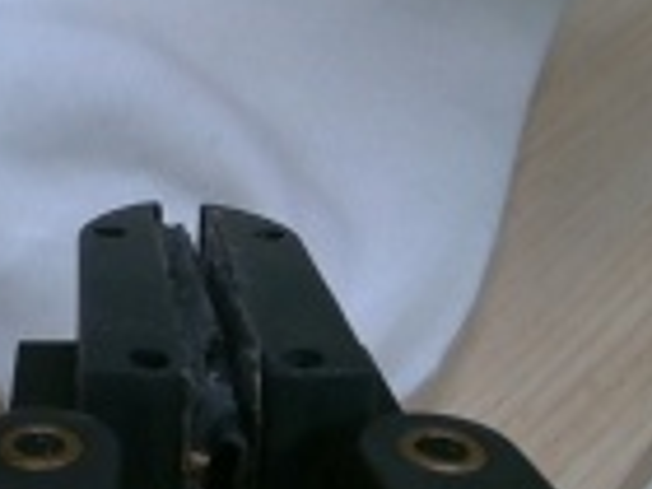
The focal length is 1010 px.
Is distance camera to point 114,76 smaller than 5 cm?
No.
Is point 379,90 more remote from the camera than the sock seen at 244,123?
Yes.
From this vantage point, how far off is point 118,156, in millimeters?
It's roughly 112 mm from the lens.
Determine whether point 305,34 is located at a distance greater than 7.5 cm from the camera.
Yes.
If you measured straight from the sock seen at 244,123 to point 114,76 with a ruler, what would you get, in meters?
Looks like 0.016 m.
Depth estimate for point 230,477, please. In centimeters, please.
Roughly 7.6 cm from the viewpoint.
